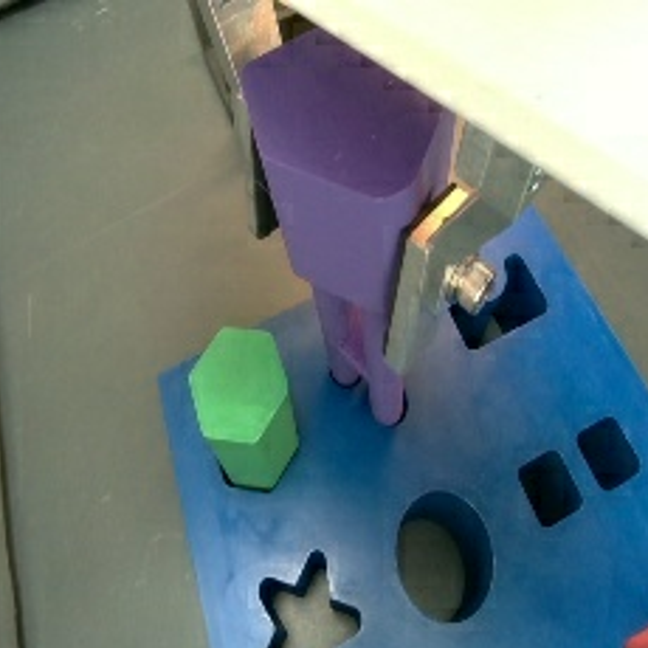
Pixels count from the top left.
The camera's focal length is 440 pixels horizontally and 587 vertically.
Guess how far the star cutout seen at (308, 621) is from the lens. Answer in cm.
Looks like 24 centimetres.
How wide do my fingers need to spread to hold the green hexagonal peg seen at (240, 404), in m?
I'd estimate 0.04 metres.
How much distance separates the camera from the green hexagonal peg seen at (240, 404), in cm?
The green hexagonal peg seen at (240, 404) sits about 17 centimetres away.
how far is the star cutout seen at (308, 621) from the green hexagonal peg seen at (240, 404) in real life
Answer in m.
About 0.12 metres apart.
